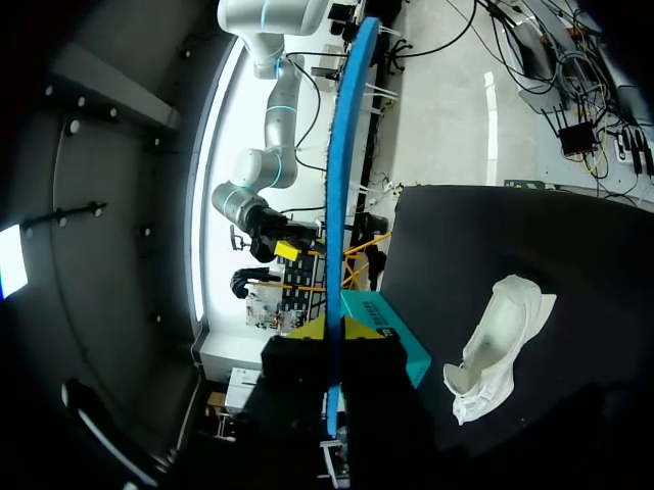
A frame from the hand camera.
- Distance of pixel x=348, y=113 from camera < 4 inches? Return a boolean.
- true
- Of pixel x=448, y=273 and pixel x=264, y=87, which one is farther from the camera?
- Pixel x=264, y=87 is the more distant one.
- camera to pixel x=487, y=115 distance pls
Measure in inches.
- Pixel x=487, y=115 sits about 39 inches away.
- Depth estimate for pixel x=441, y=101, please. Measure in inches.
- Maybe 59 inches.
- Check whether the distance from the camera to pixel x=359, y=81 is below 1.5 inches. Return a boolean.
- false
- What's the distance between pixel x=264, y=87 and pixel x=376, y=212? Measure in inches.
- About 102 inches apart.
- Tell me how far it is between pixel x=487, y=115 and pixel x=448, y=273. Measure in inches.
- Close to 52 inches.
